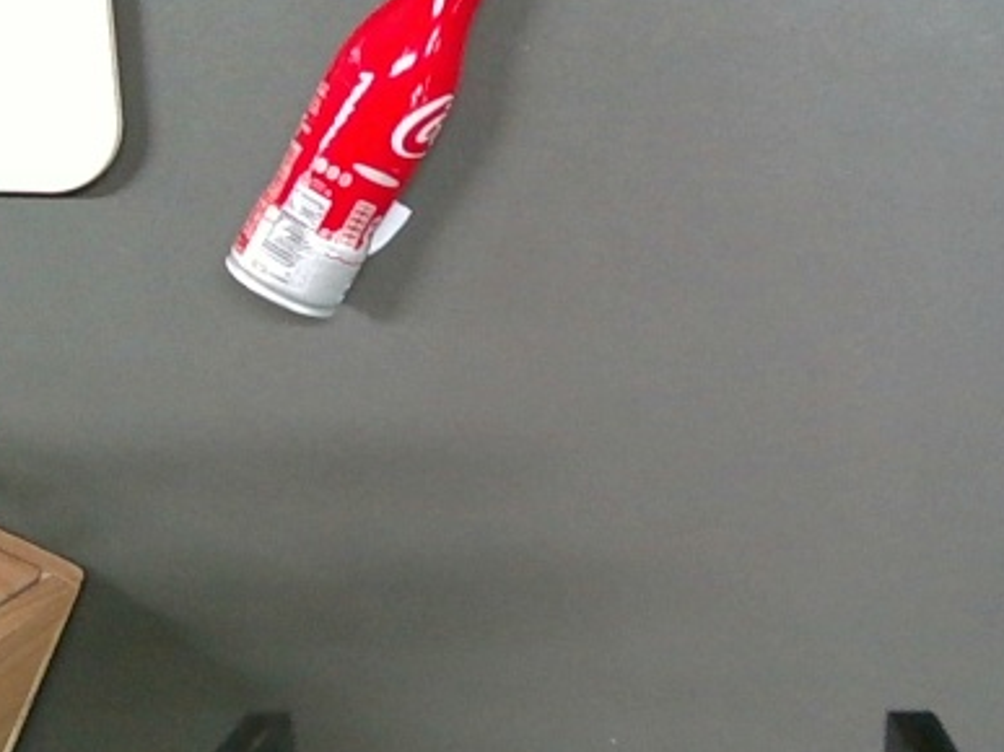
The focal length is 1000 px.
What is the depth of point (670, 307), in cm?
47.7
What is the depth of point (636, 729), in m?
0.522
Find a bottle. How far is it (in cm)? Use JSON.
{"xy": [380, 107], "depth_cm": 41.1}
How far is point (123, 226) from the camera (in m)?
0.470
